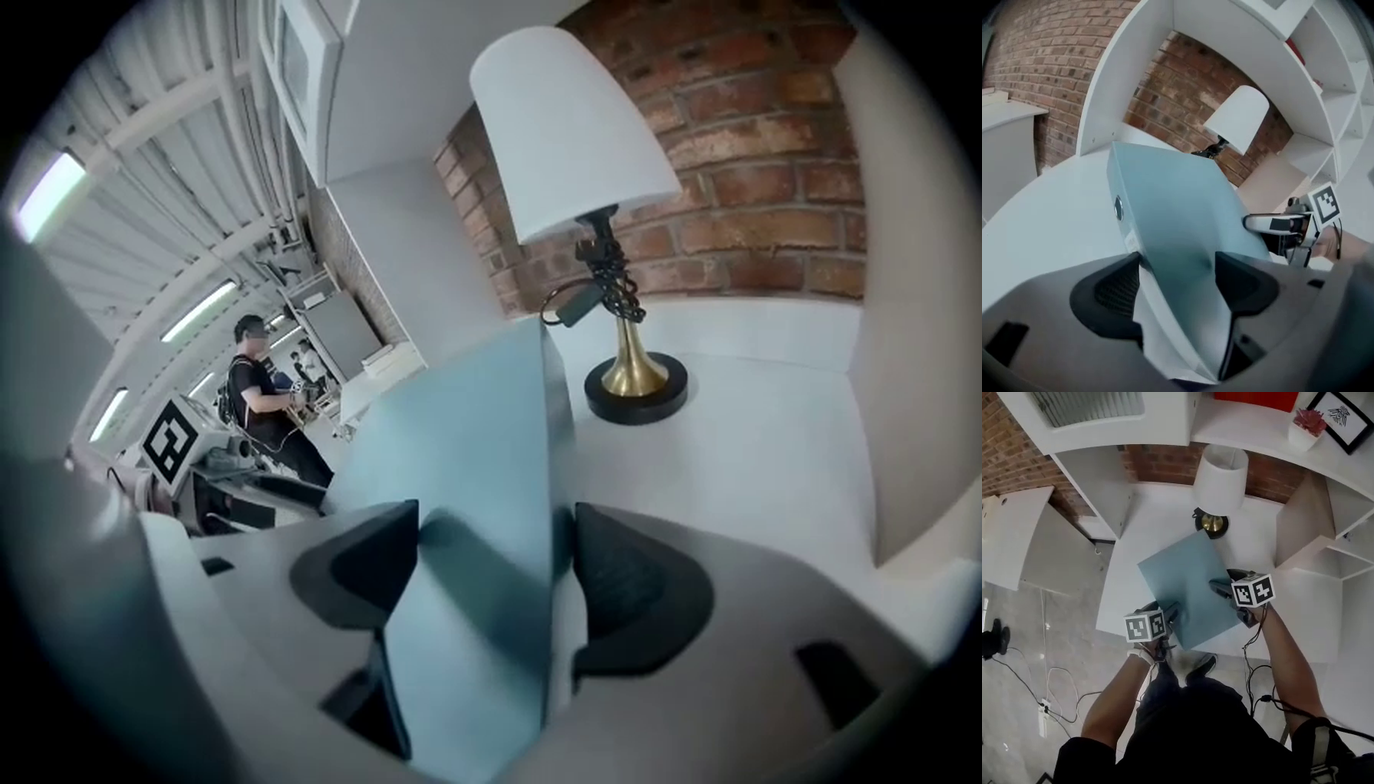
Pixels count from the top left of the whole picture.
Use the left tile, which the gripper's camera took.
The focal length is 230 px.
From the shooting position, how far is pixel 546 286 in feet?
1.67

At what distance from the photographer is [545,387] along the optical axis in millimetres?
114

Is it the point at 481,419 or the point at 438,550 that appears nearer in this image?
the point at 438,550

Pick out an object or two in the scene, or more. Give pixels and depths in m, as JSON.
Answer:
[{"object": "cover", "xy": [477, 447], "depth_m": 0.108}]

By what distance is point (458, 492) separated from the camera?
0.326 ft

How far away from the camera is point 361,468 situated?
0.15 metres

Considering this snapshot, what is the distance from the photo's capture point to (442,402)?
13.8 cm

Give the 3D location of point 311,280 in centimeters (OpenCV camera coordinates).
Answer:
(-220.9, -132.4, 219.7)

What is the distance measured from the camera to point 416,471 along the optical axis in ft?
0.38

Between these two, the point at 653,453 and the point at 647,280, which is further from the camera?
the point at 647,280

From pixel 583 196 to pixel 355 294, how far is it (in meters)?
2.75

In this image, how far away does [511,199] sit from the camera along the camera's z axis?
16.4 centimetres

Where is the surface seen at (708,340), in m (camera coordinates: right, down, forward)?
(0.297, -0.070, 0.249)

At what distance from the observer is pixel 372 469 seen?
0.451 ft

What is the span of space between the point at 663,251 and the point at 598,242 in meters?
0.22

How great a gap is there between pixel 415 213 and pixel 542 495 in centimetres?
54.9

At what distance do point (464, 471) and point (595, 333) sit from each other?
0.38m
